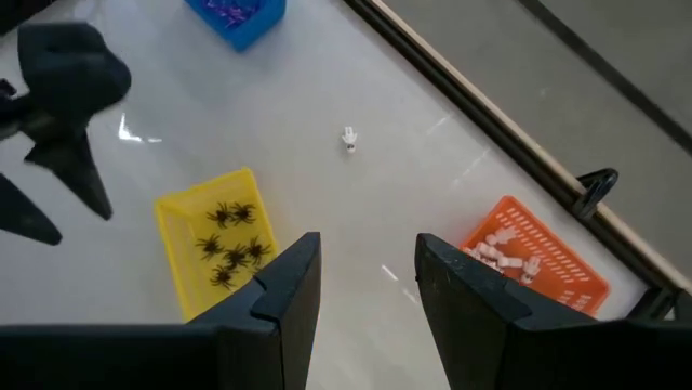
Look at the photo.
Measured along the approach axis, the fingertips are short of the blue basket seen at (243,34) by four hundred four millimetres.
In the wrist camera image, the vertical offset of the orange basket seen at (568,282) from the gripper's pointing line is one hundred ninety-five millimetres down.
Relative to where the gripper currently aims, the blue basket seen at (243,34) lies one hundred forty-one millimetres to the left and eighty-nine millimetres up.
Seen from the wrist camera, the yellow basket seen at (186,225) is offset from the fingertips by two hundred one millimetres to the left.
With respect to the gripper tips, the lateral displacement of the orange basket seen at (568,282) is two hundred sixty-four millimetres to the right.
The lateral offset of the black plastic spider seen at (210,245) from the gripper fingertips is one hundred seventy-three millimetres to the left.
